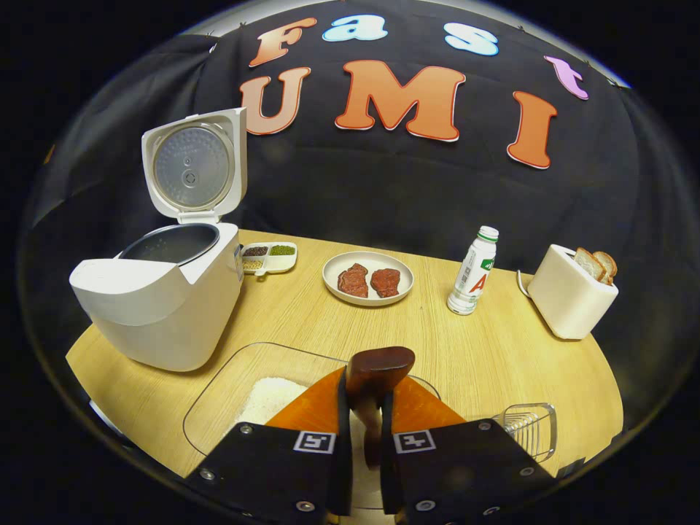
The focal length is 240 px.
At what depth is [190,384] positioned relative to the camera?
0.231m

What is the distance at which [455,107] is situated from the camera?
1.508 feet

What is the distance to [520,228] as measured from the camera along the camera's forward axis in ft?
1.884

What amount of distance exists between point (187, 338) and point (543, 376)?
0.545 meters

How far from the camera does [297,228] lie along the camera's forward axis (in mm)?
816

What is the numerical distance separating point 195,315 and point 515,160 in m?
0.819

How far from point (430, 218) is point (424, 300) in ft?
1.043

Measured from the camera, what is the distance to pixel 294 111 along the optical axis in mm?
588

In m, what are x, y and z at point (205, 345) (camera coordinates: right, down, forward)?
(-0.200, 0.128, 0.255)

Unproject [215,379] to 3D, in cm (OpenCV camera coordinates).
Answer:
(-19.7, 18.8, 25.3)

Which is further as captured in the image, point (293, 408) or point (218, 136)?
point (218, 136)

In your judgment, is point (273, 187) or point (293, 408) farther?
point (273, 187)

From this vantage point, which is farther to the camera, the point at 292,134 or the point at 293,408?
the point at 292,134

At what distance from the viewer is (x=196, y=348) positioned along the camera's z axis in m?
0.234

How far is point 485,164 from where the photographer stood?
0.520 meters

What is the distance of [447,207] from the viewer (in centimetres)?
62.5

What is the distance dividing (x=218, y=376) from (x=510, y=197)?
2.714ft

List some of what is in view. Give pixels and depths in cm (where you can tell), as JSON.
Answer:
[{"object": "white rice cooker", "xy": [160, 292]}, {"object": "wooden table", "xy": [507, 349], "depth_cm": 32.2}, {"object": "clear rice container", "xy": [257, 394]}, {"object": "wire chopstick holder", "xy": [528, 426]}, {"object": "dark wooden spoon", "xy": [378, 368]}, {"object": "small bottle", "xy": [473, 269], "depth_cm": 37.9}]
